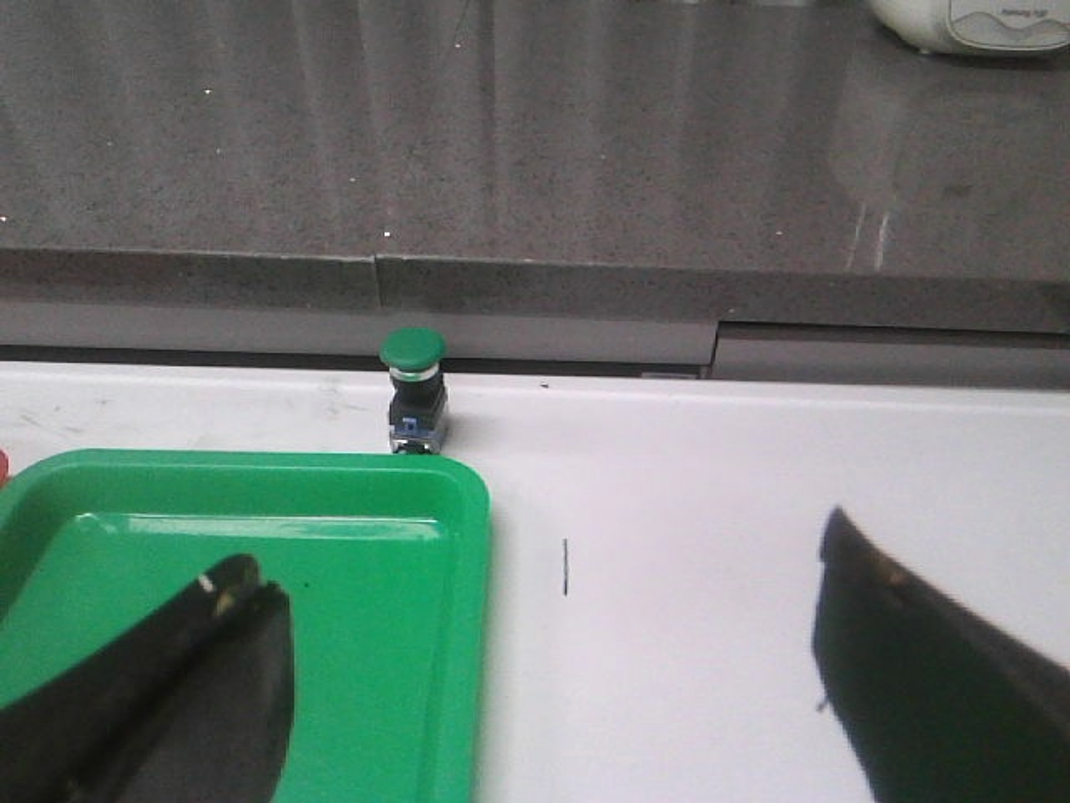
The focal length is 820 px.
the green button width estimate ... 0.037 m
